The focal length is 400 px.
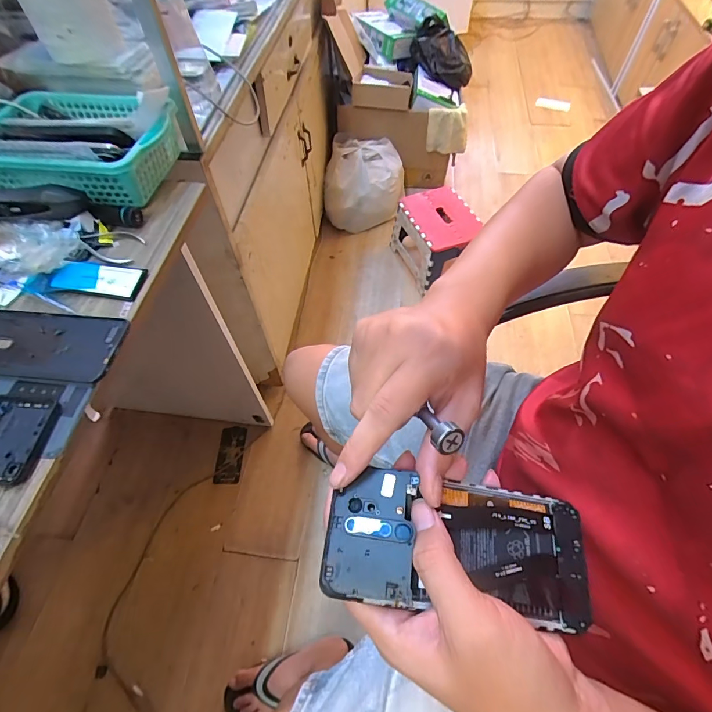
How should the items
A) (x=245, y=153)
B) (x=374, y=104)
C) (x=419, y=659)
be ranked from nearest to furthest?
(x=419, y=659), (x=245, y=153), (x=374, y=104)

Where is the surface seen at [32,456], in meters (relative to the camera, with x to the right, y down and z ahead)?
(-0.274, 0.085, 0.337)

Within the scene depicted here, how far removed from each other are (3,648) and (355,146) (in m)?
1.714

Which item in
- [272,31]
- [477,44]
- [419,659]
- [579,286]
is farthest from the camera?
[477,44]

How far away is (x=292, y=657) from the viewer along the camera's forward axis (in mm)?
803

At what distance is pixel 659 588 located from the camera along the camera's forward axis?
0.220m

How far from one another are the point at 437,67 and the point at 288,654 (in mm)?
1848

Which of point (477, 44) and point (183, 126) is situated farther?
point (477, 44)

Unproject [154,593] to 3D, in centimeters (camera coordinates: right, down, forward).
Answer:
(-47.2, 55.6, 93.2)

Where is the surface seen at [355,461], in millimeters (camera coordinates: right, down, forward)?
(-1, 61, 232)

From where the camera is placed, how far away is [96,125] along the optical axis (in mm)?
470

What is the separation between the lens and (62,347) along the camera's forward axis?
1.293 feet

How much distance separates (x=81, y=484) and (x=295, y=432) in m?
0.579

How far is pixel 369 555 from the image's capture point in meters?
0.221

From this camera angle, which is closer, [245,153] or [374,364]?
[374,364]

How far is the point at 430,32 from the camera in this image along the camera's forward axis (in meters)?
1.449

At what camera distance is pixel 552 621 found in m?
0.228

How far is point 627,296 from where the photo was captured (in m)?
0.269

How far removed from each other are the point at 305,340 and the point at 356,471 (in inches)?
44.31

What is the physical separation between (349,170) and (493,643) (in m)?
1.487

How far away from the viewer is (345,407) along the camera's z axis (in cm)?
57.0

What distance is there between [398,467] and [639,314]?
0.591 ft

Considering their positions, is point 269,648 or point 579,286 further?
point 269,648
